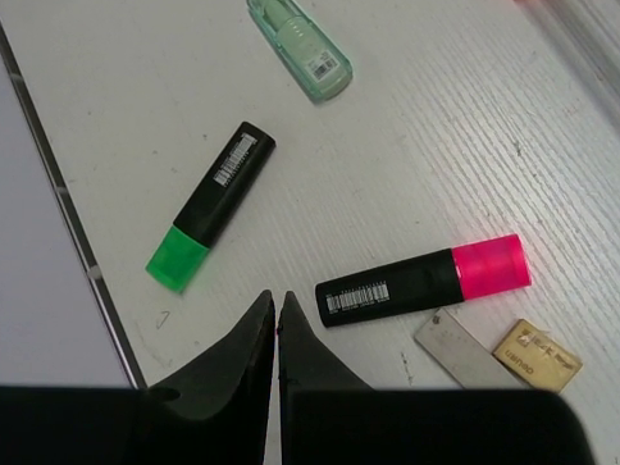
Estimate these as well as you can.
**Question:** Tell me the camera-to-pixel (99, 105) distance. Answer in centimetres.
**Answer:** about 33.2 cm

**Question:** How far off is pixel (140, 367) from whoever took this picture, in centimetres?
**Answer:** about 30.0 cm

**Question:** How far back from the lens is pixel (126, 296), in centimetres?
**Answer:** about 30.8 cm

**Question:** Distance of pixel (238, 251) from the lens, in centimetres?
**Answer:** about 29.2 cm

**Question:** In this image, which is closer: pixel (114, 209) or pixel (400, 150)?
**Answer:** pixel (400, 150)

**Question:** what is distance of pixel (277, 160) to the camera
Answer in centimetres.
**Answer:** about 29.3 cm

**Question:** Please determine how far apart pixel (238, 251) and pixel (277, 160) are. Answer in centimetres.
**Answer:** about 5.7 cm

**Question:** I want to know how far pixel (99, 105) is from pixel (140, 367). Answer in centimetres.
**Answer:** about 17.3 cm

